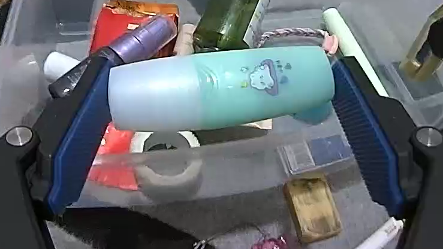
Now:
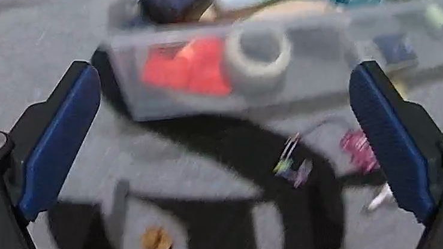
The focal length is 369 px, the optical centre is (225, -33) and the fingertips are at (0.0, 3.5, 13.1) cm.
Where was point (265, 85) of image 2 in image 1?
[173, 191]
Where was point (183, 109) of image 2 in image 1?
[91, 201]
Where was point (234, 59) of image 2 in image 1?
[140, 164]
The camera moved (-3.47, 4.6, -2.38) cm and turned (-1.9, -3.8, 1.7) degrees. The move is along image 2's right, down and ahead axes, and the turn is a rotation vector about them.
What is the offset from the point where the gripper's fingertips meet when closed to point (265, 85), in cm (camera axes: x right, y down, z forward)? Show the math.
In image 1: (173, 191)
Lens distortion: too large to triangulate
Depth ≈ 18.5 cm
Right of the camera ≈ 2.1 cm
Down from the camera ≈ 6.1 cm
From the fingertips = (right, down, depth) - fingertips = (2.1, 6.1, 18.5) - (0.0, 3.5, 13.1) = (2.1, 2.6, 5.4) cm
Between the fingers? no
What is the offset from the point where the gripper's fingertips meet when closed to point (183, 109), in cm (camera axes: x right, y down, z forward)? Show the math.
In image 1: (91, 201)
Lens distortion: too large to triangulate
Depth ≈ 18.6 cm
Right of the camera ≈ -2.2 cm
Down from the camera ≈ 7.6 cm
From the fingertips = (right, down, depth) - fingertips = (-2.2, 7.6, 18.6) - (0.0, 3.5, 13.1) = (-2.2, 4.1, 5.5) cm
Between the fingers? no
